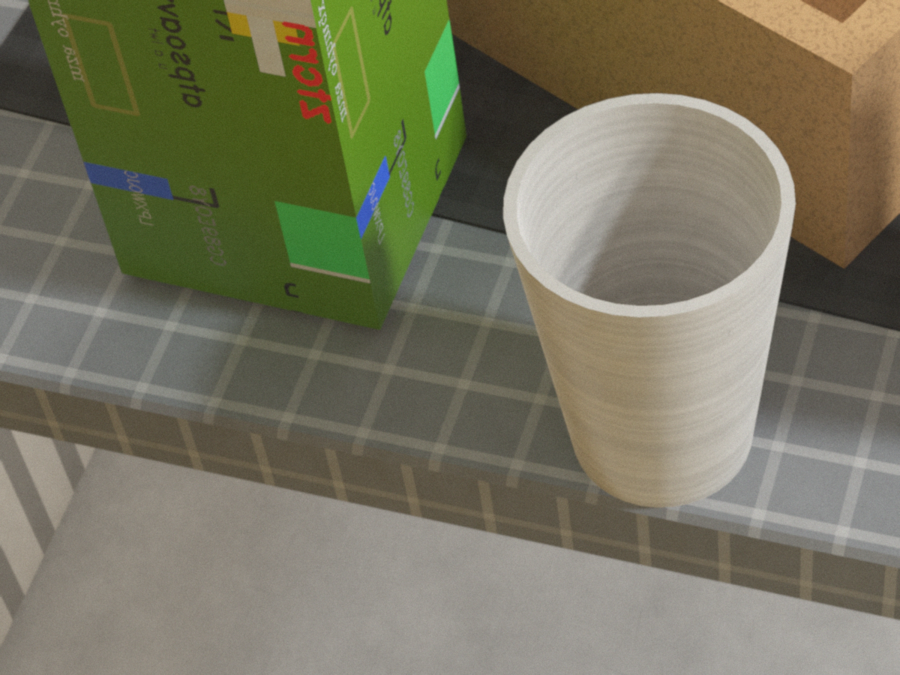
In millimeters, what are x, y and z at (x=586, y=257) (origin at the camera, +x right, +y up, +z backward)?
(33, 20, -586)

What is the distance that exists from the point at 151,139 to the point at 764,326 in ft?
0.54

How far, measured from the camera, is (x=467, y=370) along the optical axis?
63.0 cm

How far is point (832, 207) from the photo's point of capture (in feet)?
2.03

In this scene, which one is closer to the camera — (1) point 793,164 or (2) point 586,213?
(2) point 586,213

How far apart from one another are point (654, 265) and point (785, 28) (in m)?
0.07

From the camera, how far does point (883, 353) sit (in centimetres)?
61.9

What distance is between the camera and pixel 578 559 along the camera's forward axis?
1.53 m

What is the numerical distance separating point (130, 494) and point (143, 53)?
1.04m

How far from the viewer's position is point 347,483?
633 millimetres

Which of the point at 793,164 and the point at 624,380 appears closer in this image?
the point at 624,380

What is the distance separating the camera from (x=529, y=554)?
5.044 ft

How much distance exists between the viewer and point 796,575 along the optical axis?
60.0 centimetres

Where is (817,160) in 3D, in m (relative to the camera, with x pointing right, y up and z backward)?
(0.094, 0.045, -0.610)

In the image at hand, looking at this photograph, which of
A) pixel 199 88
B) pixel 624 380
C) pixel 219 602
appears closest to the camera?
pixel 624 380

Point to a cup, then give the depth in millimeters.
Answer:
[649,241], 589 millimeters

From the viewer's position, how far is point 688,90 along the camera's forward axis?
2.073 ft

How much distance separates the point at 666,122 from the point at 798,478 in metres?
0.10
